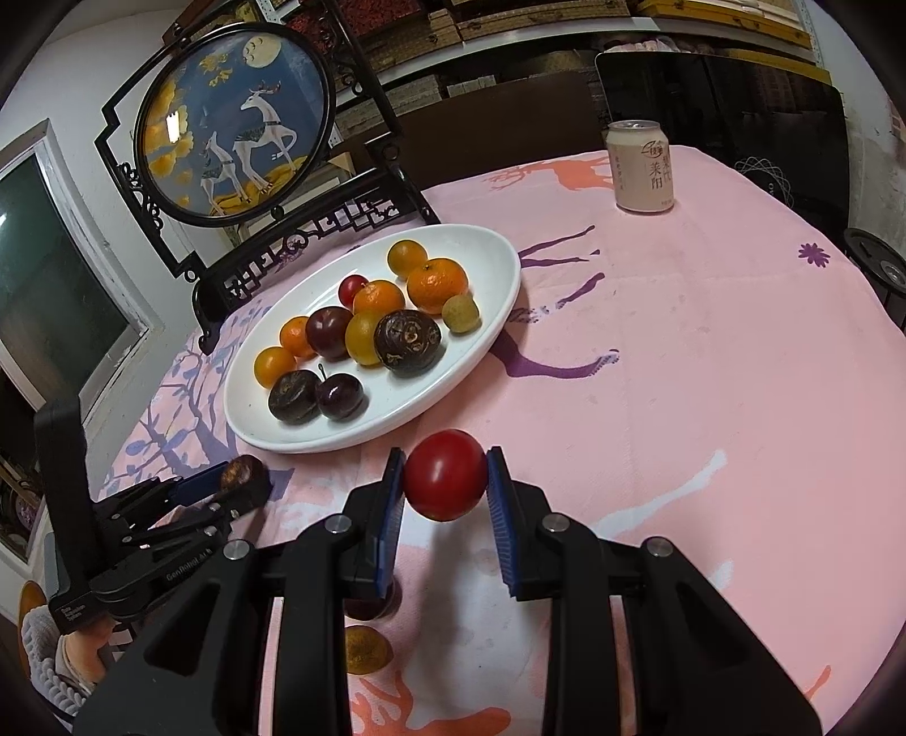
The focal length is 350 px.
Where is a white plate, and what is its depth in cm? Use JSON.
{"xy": [499, 249], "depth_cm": 25.4}
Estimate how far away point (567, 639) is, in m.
0.04
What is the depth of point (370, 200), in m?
0.44
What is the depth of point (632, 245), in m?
0.25
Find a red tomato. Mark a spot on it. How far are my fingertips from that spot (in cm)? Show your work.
Where the fingertips would meet: pixel (451, 466), depth ≈ 12.9 cm
Red tomato: pixel (446, 474), depth ≈ 11.2 cm
Ahead = object depth - fingertip depth = 11.2 - 12.9 = -1.7 cm
Right of the fingertips ≈ -0.2 cm
Down from the fingertips ≈ -0.2 cm
Straight-line distance = √(ahead² + right² + down²) = √((-1.7)² + (-0.2)² + (-0.2)²) = 1.7 cm
